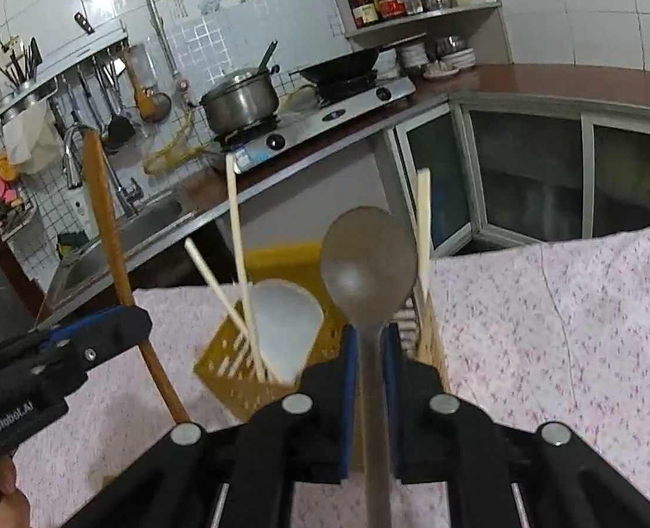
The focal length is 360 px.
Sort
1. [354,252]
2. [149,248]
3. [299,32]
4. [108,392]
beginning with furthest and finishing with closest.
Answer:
[299,32] > [149,248] > [108,392] > [354,252]

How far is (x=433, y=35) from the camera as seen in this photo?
1.532m

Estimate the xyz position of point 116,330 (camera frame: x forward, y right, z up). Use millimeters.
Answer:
(148, -98, -32)

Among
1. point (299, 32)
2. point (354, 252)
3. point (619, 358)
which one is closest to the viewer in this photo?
point (354, 252)

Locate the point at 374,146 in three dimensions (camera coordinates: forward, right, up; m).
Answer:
(1.171, 0.162, 0.394)

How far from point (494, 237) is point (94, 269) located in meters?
1.469

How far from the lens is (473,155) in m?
1.264

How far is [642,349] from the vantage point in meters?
0.222

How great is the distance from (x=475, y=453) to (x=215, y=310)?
500mm

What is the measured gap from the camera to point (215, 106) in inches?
40.23

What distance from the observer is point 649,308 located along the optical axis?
24.7 centimetres

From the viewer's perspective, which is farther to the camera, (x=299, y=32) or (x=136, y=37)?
(x=299, y=32)

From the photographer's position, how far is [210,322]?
501mm

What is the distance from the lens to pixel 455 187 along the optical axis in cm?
136.8

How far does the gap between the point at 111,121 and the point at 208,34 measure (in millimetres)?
540

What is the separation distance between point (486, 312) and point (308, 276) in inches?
8.02

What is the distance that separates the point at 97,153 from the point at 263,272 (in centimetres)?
14.5

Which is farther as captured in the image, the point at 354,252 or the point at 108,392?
the point at 108,392

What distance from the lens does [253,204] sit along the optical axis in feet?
3.346

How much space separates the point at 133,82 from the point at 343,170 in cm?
85.9

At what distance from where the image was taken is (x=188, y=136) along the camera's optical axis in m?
1.323

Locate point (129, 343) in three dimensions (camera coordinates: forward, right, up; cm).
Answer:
(15.4, -9.4, -3.9)
